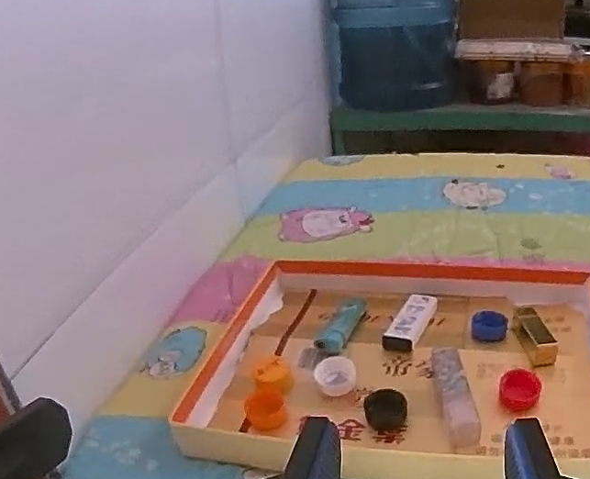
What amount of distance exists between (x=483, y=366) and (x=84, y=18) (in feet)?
1.39

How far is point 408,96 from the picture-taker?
1161 millimetres

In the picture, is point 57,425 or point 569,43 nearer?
point 57,425

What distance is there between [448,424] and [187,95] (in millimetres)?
433

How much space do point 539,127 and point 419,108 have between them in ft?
0.83

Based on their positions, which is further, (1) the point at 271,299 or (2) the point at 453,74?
(2) the point at 453,74

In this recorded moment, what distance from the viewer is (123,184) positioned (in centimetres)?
49.3

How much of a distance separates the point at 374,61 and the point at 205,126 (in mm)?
642

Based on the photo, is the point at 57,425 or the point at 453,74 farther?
the point at 453,74

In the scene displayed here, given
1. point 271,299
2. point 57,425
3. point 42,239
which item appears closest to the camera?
point 57,425

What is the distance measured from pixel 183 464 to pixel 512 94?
1066 millimetres

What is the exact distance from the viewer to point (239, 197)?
74.7 centimetres

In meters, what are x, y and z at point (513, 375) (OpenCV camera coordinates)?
(0.154, 0.098, 0.375)

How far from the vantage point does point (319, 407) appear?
0.40 m

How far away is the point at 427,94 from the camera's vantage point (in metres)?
1.15

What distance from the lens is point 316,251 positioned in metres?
0.63

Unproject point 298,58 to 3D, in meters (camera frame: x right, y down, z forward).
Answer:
(-0.003, -0.318, 0.968)

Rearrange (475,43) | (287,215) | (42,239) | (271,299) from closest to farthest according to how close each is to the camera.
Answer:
(42,239) < (271,299) < (287,215) < (475,43)

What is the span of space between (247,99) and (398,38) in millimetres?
524

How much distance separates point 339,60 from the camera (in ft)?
4.09

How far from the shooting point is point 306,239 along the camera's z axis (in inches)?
26.19

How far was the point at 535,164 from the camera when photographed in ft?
2.68

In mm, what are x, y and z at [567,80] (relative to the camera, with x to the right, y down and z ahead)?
(576, -362, 1100)
